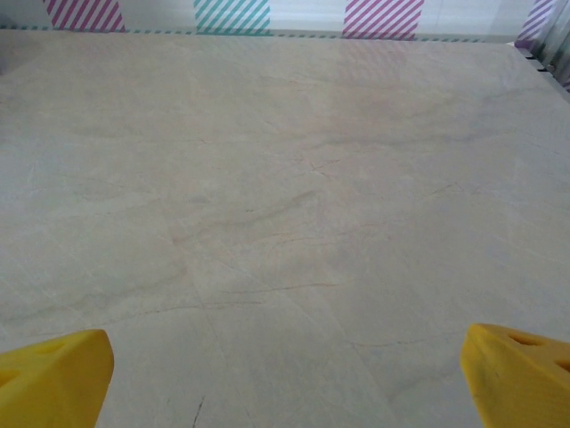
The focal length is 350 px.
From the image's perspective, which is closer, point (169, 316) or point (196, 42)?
point (169, 316)

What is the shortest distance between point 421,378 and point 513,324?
60 millimetres

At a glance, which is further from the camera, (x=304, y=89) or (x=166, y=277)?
(x=304, y=89)

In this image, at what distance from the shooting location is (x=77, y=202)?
0.223 m

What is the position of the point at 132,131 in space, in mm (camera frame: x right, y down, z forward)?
(-116, -65, 273)

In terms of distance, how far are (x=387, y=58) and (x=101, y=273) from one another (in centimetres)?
33.8

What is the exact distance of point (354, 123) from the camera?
287 millimetres

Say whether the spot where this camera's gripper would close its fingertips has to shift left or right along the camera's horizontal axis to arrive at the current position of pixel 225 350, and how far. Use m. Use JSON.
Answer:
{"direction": "left", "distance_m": 0.027}

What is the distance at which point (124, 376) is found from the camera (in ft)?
0.511

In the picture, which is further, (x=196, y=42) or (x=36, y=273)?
(x=196, y=42)

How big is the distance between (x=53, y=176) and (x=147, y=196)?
0.071m

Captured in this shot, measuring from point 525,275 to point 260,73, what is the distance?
273 mm

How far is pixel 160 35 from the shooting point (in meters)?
0.392

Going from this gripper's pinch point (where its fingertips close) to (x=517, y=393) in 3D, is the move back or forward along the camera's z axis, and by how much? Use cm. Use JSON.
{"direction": "back", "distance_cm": 2.0}

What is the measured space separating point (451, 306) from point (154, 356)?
5.94 inches

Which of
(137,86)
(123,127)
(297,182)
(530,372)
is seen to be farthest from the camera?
(137,86)

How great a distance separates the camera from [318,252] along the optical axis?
7.98 inches

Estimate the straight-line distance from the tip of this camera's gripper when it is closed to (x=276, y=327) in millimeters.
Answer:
83

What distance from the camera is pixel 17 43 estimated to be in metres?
0.368

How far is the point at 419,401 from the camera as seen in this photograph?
0.152 metres

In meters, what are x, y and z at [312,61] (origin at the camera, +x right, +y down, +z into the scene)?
(0.032, -0.156, 0.356)

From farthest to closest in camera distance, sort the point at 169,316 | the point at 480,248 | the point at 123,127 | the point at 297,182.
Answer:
the point at 123,127 > the point at 297,182 > the point at 480,248 > the point at 169,316

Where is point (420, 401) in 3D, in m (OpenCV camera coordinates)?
(0.061, 0.082, 0.152)

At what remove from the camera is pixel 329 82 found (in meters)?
0.330

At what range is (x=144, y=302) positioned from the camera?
0.179 m

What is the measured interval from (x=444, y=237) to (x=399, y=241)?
2.9 cm

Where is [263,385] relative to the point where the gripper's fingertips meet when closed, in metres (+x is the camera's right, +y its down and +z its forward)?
(-0.009, 0.041, 0.062)
